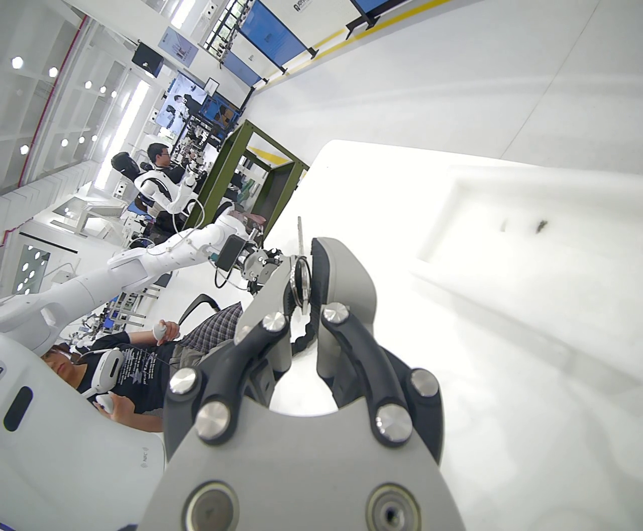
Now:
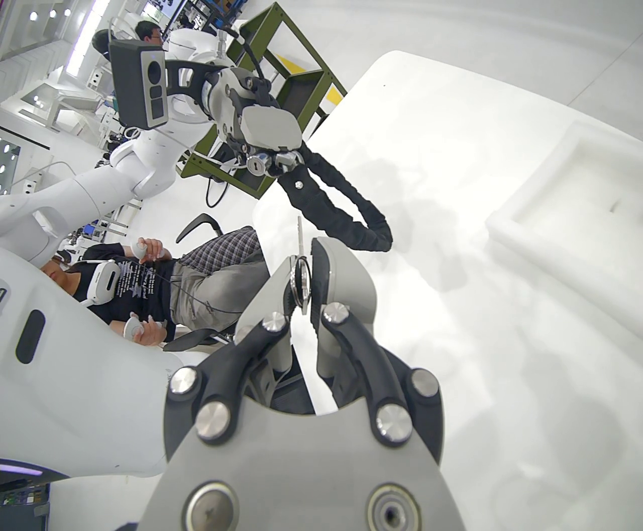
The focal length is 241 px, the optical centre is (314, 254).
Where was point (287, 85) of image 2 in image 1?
[269, 177]
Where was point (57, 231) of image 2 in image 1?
[58, 324]
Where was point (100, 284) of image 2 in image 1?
[103, 372]
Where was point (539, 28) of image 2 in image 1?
[472, 88]
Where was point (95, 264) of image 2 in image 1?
[101, 354]
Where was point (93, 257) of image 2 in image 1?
[100, 347]
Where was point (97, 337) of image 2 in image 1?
[80, 413]
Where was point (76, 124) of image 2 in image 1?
[102, 229]
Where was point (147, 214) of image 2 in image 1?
[163, 303]
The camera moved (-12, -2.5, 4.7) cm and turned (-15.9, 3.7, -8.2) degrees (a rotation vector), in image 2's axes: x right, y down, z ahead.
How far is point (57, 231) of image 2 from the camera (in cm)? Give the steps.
Match in image 1: (58, 324)
Lens distortion: too large to triangulate
Estimated depth ≈ 42.3 cm
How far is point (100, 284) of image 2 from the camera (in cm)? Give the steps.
Match in image 1: (103, 372)
Lens distortion: too large to triangulate
Estimated depth ≈ 80.2 cm
